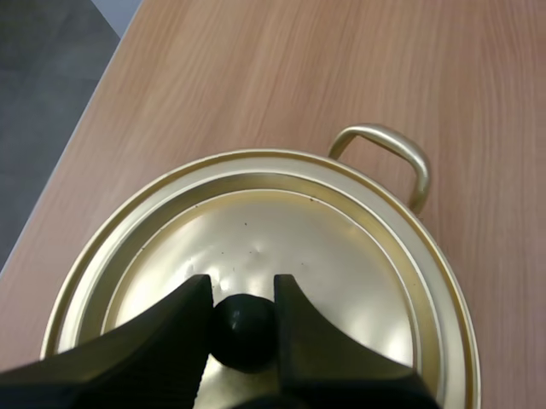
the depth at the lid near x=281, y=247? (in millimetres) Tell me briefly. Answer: Maybe 158 millimetres.
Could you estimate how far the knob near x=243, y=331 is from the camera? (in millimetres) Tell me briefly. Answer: 114 millimetres.
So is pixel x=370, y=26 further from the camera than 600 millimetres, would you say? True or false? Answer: False
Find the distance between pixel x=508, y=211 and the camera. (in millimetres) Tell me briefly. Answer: Around 219 millimetres.
